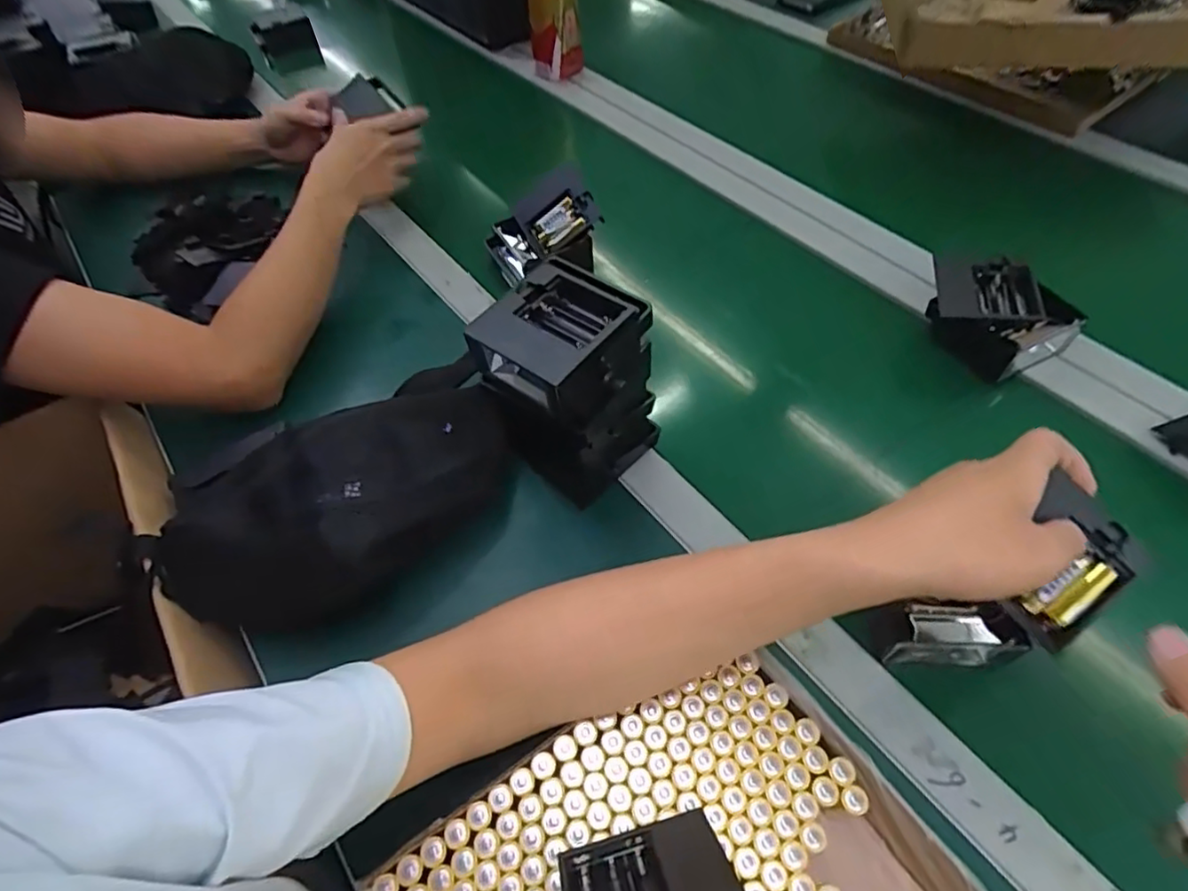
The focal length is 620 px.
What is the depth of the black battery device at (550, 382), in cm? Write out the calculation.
Edges: (507, 292), (648, 451)
Real size: about 15.9 cm
Apparent size = sqrt((648 - 507)^2 + (451 - 292)^2) = 213 px
Distance from the camera = focal length * real size / apparent size = 620 * 15.9 / 213 = 46.3 cm
